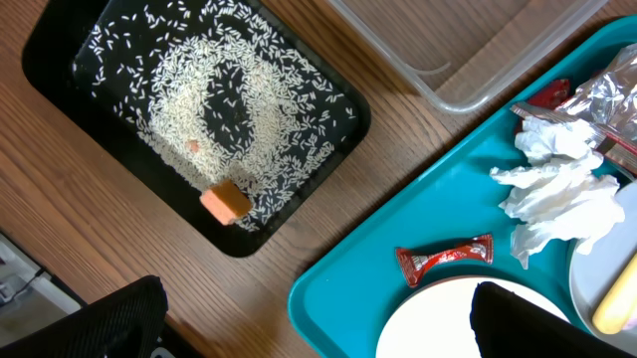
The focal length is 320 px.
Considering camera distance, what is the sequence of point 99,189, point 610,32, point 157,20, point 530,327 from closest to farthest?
point 530,327
point 610,32
point 157,20
point 99,189

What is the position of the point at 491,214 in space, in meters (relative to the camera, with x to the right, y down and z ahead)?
(0.157, 0.031, 0.294)

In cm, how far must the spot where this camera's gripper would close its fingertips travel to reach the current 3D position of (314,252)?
23.8

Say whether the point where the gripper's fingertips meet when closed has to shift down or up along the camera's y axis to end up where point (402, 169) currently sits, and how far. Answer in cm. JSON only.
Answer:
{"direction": "up", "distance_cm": 4.3}

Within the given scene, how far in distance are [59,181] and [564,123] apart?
0.47 m

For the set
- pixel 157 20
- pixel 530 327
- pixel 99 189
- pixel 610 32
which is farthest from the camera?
pixel 99 189

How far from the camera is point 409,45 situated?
0.28 m

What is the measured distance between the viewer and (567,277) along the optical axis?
0.29m

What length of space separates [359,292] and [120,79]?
31.7 cm

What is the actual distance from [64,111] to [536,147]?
395 millimetres

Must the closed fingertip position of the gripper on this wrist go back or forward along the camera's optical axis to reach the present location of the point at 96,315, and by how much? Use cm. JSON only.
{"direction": "back", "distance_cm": 2.8}

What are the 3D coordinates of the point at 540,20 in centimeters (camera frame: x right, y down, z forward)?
(17.9, -12.9, 25.8)

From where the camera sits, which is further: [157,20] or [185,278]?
[185,278]

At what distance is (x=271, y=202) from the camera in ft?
1.05

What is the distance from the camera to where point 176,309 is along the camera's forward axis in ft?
1.20

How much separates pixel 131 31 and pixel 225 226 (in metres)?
0.20

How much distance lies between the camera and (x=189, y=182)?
32.5 centimetres

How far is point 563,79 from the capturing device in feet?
0.83

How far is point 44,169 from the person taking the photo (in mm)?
346

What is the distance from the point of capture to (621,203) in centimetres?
27.0

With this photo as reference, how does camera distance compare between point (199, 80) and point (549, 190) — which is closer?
point (549, 190)

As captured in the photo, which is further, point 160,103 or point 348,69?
point 160,103

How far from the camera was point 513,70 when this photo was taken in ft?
0.60

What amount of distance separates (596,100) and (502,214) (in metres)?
0.11

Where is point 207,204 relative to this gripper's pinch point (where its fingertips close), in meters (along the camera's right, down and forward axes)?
(-0.099, -0.012, 0.193)

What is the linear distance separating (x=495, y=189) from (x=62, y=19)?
0.41 m

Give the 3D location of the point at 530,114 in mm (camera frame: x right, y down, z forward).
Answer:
(158, -49, 241)
